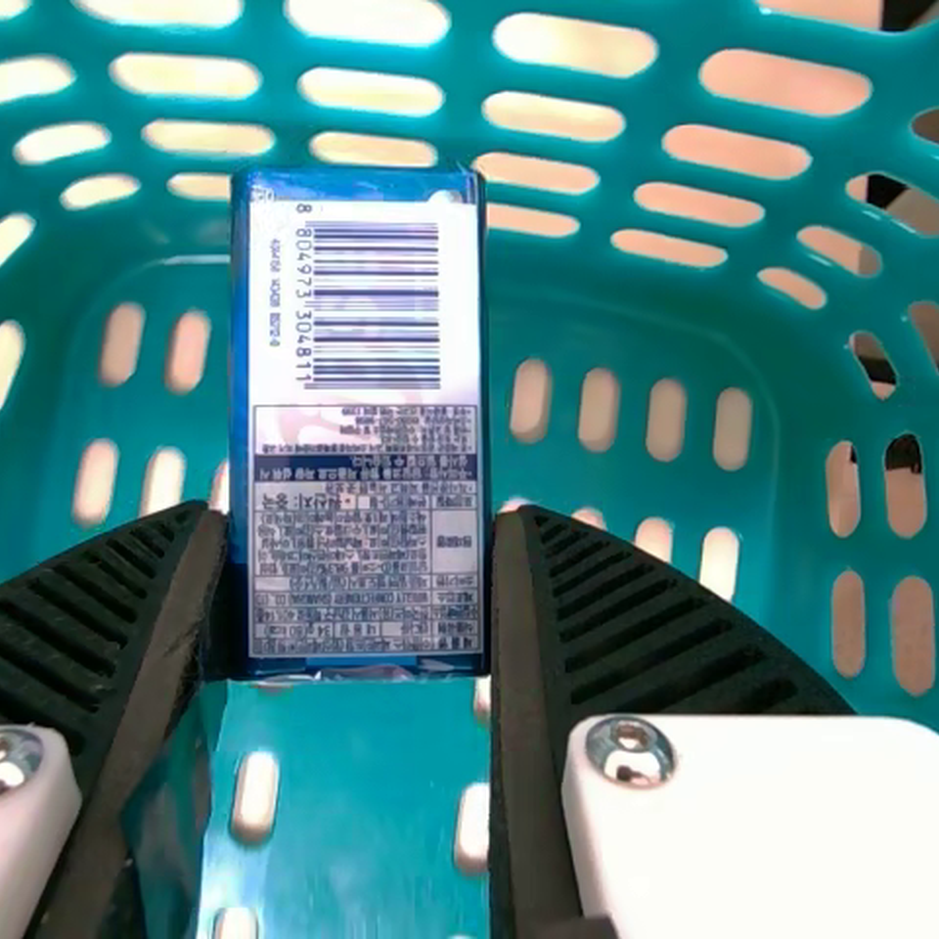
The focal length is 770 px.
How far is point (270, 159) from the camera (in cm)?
16.5
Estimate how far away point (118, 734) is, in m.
0.07
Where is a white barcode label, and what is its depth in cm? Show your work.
Location: (360, 392)
Opposite edges: (365, 202), (365, 656)
Size in the image = 656 − 202 = 454 px
Actual size ≈ 6.9 cm
Depth = focal length × actual size ÷ size in the image = 770 × 6.9 ÷ 454 = 11.7 cm
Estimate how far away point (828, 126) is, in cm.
12.8
